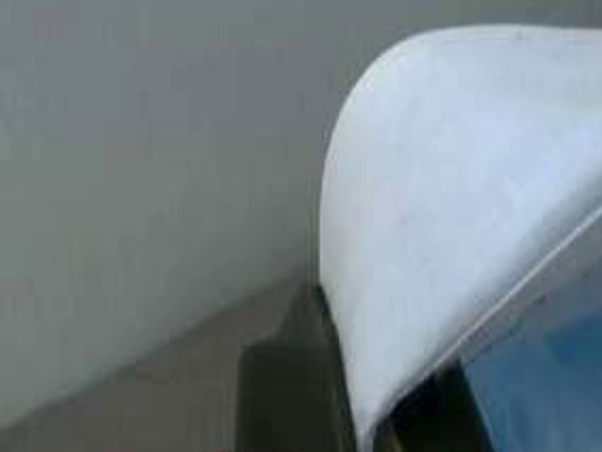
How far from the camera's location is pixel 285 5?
0.477 m

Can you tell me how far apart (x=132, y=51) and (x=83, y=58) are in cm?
3.1

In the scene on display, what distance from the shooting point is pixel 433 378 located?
114mm

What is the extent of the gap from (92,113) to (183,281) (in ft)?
0.416

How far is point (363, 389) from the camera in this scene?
0.113 m

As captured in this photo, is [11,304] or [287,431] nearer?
[287,431]

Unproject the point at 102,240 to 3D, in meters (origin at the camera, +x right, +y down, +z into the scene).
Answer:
(-0.146, 0.009, 0.501)

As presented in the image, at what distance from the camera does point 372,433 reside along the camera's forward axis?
4.28 inches

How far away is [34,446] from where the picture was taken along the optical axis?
501 millimetres

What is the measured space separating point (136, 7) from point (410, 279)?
36.4 centimetres

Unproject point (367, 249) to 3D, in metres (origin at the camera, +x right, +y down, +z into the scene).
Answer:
(0.012, 0.004, 0.130)

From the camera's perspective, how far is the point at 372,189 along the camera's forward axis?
13.4 cm

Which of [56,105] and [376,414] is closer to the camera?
[376,414]

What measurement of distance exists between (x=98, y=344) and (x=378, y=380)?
459 mm

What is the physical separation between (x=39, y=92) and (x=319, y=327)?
0.365 meters

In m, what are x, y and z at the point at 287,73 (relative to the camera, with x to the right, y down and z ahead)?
(-0.011, -0.079, 0.498)

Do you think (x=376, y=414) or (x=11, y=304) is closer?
(x=376, y=414)

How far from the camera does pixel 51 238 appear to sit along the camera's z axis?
48.5 cm

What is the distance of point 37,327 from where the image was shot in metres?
0.509

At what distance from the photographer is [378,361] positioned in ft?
0.376

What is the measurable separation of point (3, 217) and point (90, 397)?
0.129 metres
